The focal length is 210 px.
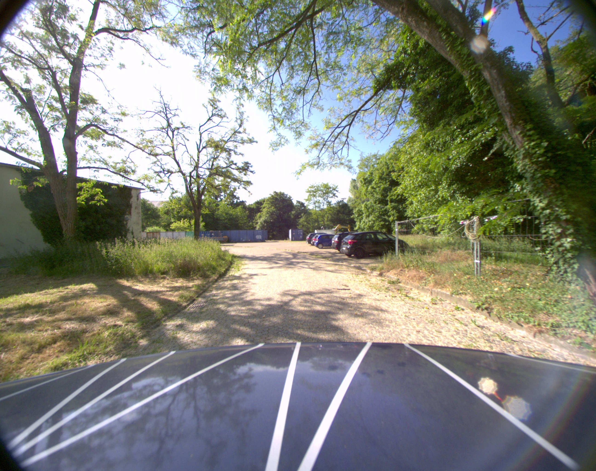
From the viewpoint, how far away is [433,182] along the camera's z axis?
5902mm

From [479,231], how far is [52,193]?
15.3 metres

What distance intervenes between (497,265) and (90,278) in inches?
584

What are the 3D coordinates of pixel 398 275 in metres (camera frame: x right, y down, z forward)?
(3.36, 1.26, 7.10)

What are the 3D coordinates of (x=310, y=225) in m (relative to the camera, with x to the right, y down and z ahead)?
(3.87, -4.07, 71.55)

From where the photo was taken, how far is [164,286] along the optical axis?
719 cm

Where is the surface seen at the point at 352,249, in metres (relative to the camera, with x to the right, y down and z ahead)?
(3.23, 0.69, 12.70)

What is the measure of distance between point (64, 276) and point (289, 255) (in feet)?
39.2

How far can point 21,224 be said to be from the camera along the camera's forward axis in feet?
32.3

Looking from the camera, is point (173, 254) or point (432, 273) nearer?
point (432, 273)

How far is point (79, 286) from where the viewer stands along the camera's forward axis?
22.7 ft

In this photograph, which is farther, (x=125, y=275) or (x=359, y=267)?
(x=359, y=267)

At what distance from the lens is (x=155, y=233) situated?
41.2 metres

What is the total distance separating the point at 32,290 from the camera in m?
6.53

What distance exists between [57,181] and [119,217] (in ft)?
23.1

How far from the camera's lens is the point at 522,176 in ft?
9.21

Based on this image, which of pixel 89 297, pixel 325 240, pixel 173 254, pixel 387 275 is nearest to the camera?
pixel 89 297

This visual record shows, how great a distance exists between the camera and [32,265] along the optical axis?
26.3 feet

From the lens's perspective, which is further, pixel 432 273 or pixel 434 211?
pixel 434 211

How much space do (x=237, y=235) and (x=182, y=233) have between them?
35.0 ft

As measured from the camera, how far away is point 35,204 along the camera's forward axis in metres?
10.3

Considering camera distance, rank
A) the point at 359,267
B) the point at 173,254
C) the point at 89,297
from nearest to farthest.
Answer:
the point at 89,297
the point at 173,254
the point at 359,267

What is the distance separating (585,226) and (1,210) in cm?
1790
